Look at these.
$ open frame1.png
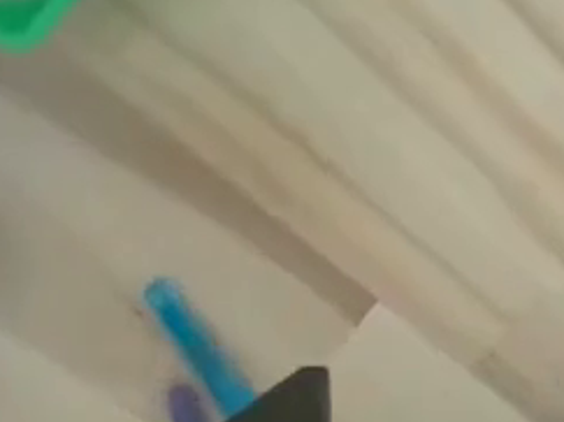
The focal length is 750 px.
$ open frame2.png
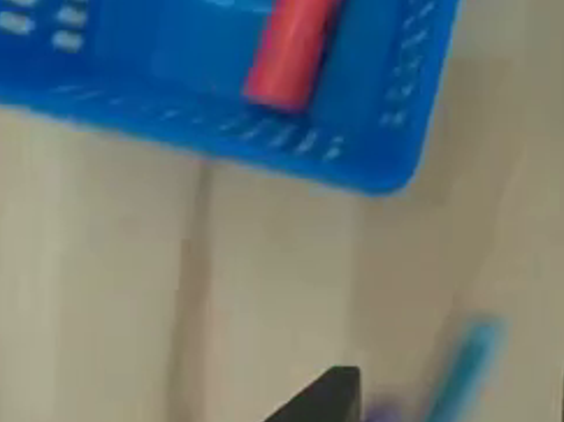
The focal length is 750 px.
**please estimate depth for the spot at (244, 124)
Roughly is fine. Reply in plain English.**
From where the picture was taken, the spot at (244, 124) is about 213 mm away.

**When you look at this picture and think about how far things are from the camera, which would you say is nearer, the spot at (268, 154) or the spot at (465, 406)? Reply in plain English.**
The spot at (268, 154) and the spot at (465, 406) differ in depth, and the closer of them is the spot at (268, 154).

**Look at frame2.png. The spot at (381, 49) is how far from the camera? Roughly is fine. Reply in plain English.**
By my estimate, the spot at (381, 49) is 232 mm from the camera.

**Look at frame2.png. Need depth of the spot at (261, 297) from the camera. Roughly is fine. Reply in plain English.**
By my estimate, the spot at (261, 297) is 247 mm from the camera.

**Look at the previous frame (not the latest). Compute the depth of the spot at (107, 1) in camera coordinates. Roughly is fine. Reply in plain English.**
The distance from the camera to the spot at (107, 1) is 267 mm.

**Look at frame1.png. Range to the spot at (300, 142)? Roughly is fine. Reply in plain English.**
The spot at (300, 142) is at a depth of 277 mm.

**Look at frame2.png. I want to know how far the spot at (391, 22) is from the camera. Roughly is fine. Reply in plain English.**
Relative to the camera, the spot at (391, 22) sits at a depth of 231 mm.

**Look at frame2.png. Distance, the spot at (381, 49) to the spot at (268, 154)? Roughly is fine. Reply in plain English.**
The distance separating the spot at (381, 49) and the spot at (268, 154) is roughly 68 mm.

